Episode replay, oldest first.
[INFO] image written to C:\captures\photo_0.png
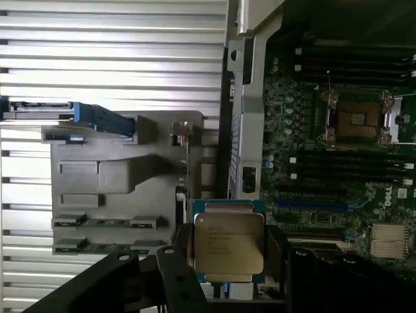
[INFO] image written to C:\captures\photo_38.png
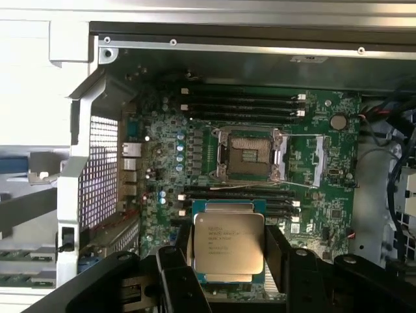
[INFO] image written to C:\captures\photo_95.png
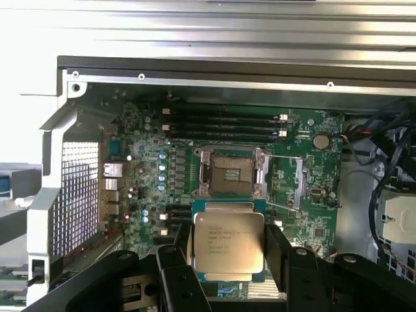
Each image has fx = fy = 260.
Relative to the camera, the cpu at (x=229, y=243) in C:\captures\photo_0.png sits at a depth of 13.6 centimeters.
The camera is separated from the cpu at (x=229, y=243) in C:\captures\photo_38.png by 13.6 centimeters.
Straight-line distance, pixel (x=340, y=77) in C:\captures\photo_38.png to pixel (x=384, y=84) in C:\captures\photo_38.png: 5.8 centimeters.
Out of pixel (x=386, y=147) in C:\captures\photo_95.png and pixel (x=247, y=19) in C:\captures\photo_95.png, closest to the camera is pixel (x=247, y=19) in C:\captures\photo_95.png.
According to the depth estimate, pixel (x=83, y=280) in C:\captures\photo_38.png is 8.1 centimeters from the camera.
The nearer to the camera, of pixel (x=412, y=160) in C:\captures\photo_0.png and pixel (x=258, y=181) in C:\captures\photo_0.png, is pixel (x=258, y=181) in C:\captures\photo_0.png.
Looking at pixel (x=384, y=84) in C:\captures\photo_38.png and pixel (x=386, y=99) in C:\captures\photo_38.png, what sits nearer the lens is pixel (x=384, y=84) in C:\captures\photo_38.png.
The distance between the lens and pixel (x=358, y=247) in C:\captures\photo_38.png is 35.6 centimeters.
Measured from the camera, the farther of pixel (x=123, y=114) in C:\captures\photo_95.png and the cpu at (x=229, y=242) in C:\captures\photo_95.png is pixel (x=123, y=114) in C:\captures\photo_95.png.
